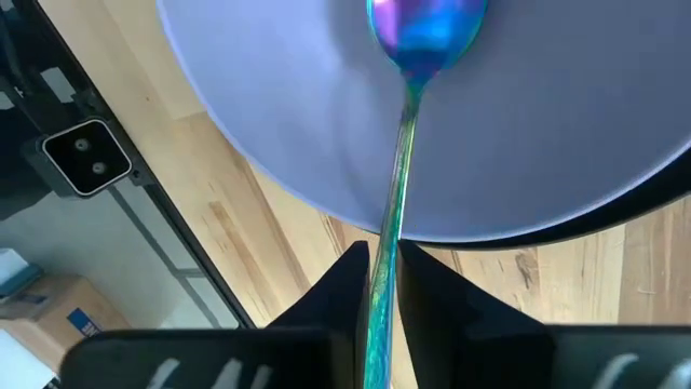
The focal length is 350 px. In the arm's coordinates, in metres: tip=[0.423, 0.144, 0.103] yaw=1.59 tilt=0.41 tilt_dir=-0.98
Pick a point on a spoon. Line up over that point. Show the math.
Spoon: pixel (423, 28)
Going straight down, the gripper lands at: (385, 254)
Gap right in the picture ≈ -0.007 m, after correcting for the viewing angle (in raw pixels, the point is right of the landing spot)
Gap up in the picture ≈ 0.055 m
Picture right, in the arm's axes = (cos(yaw), sin(yaw)) = (cos(1.59), sin(1.59)) = (-0.019, 1.000)
Picture up, in the arm's axes = (-sin(yaw), cos(yaw)) = (-1.000, -0.019)
Move = gap right * picture right + gap up * picture up = -0.007 * (-0.019, 1.000) + 0.055 * (-1.000, -0.019) = (-0.055, -0.008) m
New position = tip + move = (0.423, 0.144) + (-0.055, -0.008) = (0.368, 0.136) m
Distance to move = sqrt((-0.055)^2 + (-0.008)^2) = 0.056 m
Lined up before the move (within 0.02 m)? 0.056 >= 0.02, so no
